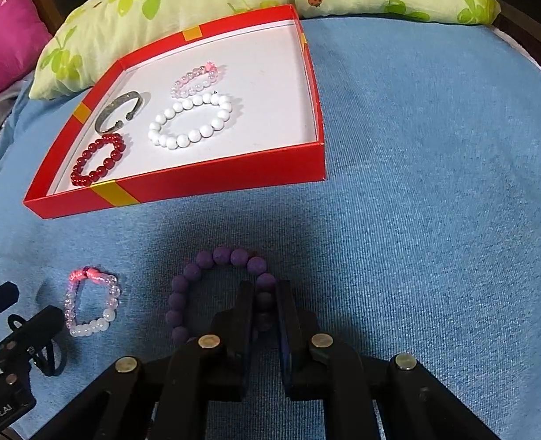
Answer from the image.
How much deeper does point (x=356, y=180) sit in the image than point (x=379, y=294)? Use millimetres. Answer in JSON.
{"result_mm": 33}
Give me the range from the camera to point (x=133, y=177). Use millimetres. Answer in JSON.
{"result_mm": 145}
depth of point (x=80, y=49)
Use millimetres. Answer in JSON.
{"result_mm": 282}
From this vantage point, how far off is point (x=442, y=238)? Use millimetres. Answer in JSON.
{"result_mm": 122}
